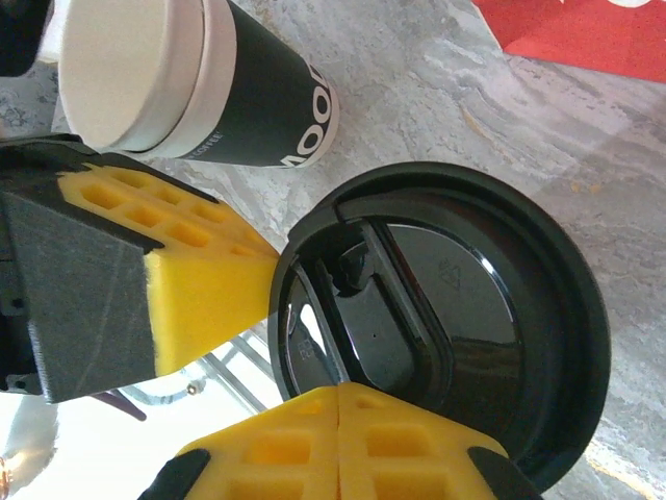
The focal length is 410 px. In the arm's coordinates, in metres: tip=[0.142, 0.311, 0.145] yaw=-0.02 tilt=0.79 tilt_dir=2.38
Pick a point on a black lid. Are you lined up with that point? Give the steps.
Black lid: at (437, 313)
Where the gripper would land if lowered vertically: (496, 334)
Offset right in the image ≈ 0.019 m, after correcting for the viewing angle (in raw pixels, the point is left of the landing spot)
Offset up in the image ≈ 0.020 m
Image right, in the arm's axes = (cos(yaw), sin(yaw)) = (cos(-0.02), sin(-0.02)) = (1.000, -0.020)
Image up, in the arm's axes = (-sin(yaw), cos(yaw)) = (0.020, 1.000)
Move = offset right · image right + offset up · image up = 0.019 · (1.000, -0.020) + 0.020 · (0.020, 1.000) = (0.019, 0.020) m
Goal = tip + move = (0.142, 0.311) + (0.019, 0.020) = (0.161, 0.331) m
Distance to move = √(0.019² + 0.020²) = 0.028 m
Lined up (within 0.02 m)? 0.028 ≥ 0.02, so no
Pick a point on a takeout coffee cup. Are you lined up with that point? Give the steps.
Takeout coffee cup: at (198, 94)
Where the gripper would land if lowered vertically: (496, 334)
Offset right in the image ≈ -0.078 m
Offset up in the image ≈ 0.101 m
Image right, in the arm's axes = (cos(yaw), sin(yaw)) = (cos(-0.02), sin(-0.02)) = (1.000, -0.020)
Image up, in the arm's axes = (-sin(yaw), cos(yaw)) = (0.020, 1.000)
Move = offset right · image right + offset up · image up = -0.078 · (1.000, -0.020) + 0.101 · (0.020, 1.000) = (-0.076, 0.103) m
Goal = tip + move = (0.142, 0.311) + (-0.076, 0.103) = (0.066, 0.414) m
Distance to move = √((-0.076)² + 0.103²) = 0.128 m
Lined up (within 0.02 m)? 0.128 ≥ 0.02, so no
